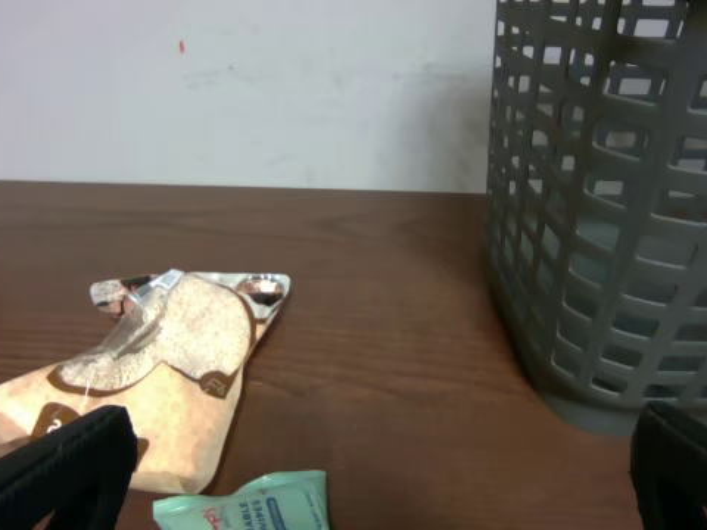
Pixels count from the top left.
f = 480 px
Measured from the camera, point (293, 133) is 0.58 m away.
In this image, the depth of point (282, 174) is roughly 0.61 m.
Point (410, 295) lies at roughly 0.43 m from the camera.
